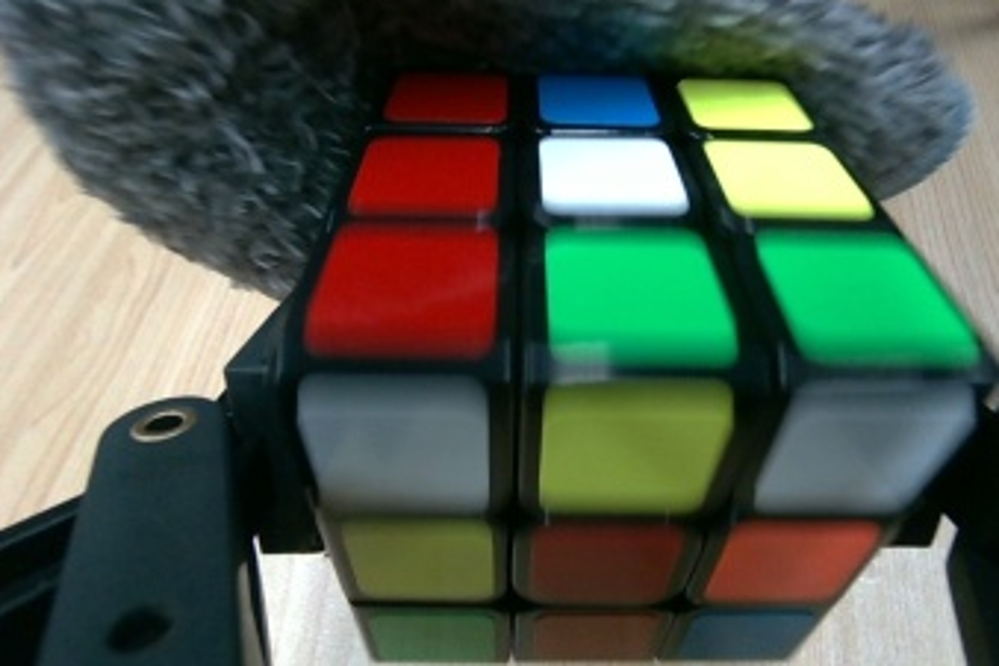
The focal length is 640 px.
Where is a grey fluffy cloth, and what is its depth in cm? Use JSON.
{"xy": [195, 66], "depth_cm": 7.5}
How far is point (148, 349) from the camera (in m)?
0.24
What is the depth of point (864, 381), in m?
0.06
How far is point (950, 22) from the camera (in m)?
0.26
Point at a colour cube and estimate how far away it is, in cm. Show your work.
Position in the image: (643, 369)
Endpoints: (287, 366), (994, 366)
Apparent size = 994 − 287 = 707 px
True size ≈ 6.3 cm
Depth = focal length × true size ÷ apparent size = 640 × 6.3 ÷ 707 = 5.7 cm
